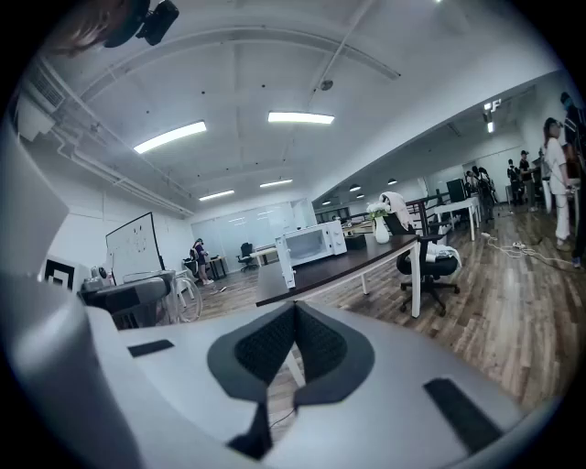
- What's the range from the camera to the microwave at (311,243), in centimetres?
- 121.0 centimetres
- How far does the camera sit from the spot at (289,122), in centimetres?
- 307.4 centimetres
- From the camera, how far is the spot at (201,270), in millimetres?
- 4216 millimetres
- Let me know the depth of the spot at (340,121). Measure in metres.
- 3.234 metres
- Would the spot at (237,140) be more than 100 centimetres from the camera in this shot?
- yes
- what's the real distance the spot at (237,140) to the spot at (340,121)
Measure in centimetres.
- 297.6 centimetres
